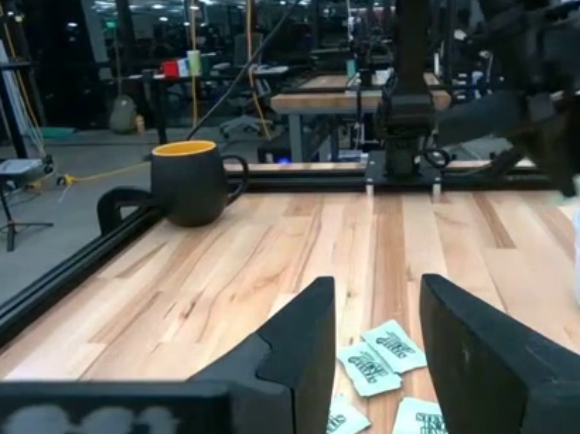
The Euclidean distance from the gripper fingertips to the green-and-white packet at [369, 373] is 26.0 centimetres.
